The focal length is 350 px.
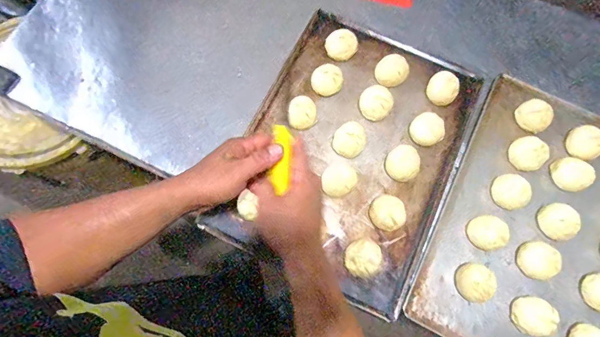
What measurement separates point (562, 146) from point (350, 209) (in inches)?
14.68

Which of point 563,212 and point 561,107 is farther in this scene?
point 561,107

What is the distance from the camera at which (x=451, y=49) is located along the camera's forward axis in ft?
2.303

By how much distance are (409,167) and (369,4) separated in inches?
14.41

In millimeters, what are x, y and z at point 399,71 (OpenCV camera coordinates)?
(168, -165, 596)

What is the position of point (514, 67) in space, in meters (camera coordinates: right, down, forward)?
(0.406, -0.190, 0.666)

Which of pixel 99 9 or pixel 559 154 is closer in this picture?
pixel 559 154

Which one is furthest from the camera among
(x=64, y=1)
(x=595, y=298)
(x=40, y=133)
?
(x=40, y=133)

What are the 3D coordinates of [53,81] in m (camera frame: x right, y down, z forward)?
(-0.430, -0.152, 0.615)

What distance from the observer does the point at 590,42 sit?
65.4cm

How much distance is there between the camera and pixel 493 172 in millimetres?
583

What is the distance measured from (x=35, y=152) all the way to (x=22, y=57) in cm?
38.7

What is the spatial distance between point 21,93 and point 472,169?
2.541ft

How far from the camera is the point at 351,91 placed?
62.3 cm

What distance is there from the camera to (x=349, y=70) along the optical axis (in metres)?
0.631

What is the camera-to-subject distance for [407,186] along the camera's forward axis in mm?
576

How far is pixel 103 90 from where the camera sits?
2.020 feet

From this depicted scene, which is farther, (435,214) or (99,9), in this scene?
(99,9)

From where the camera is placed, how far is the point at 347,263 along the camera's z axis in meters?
0.518

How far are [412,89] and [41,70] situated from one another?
649mm

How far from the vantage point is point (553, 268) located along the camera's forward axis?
1.682 feet

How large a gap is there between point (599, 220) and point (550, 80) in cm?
26.1

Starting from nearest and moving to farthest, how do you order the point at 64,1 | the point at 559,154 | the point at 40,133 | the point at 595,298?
the point at 595,298
the point at 559,154
the point at 64,1
the point at 40,133
